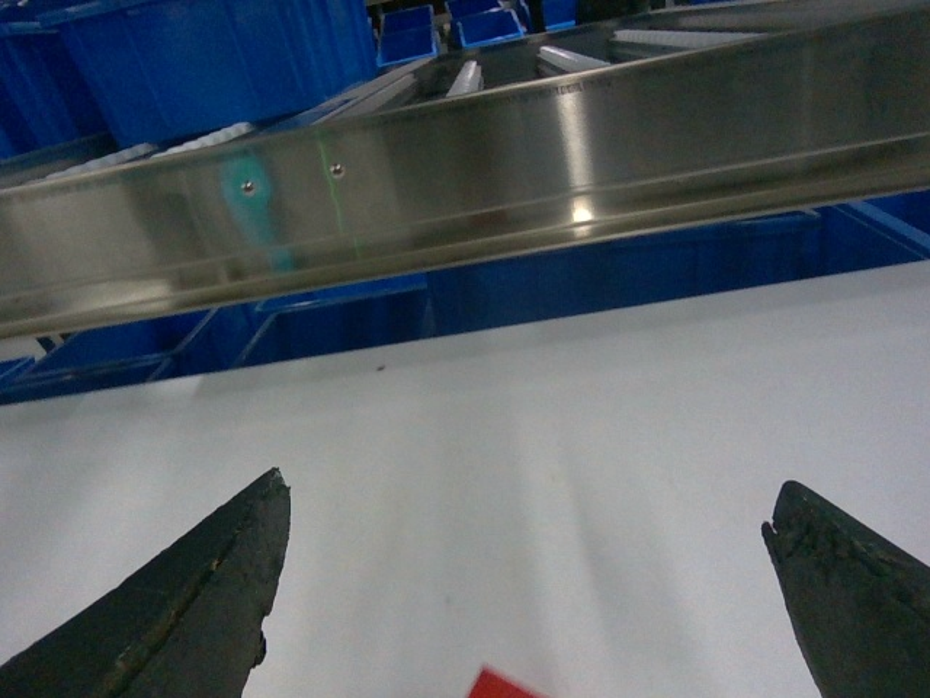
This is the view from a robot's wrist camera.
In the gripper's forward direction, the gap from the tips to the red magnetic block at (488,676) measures 2 in.
